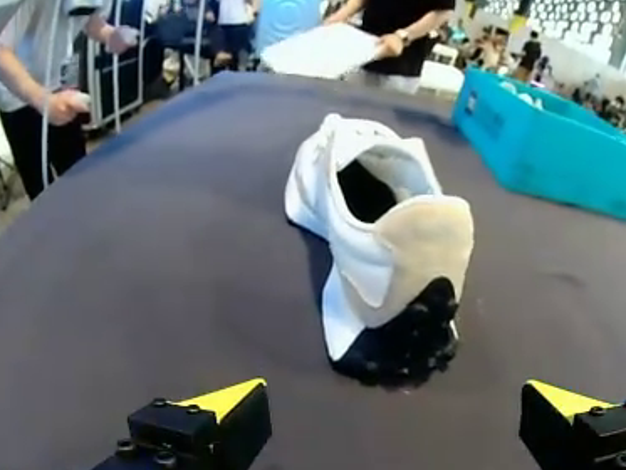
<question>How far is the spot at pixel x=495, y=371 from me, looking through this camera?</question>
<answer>approximately 21.7 centimeters</answer>
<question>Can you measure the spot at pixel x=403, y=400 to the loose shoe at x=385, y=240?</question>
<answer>approximately 10.6 centimeters</answer>
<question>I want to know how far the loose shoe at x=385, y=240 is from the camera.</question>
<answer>approximately 17.7 centimeters</answer>
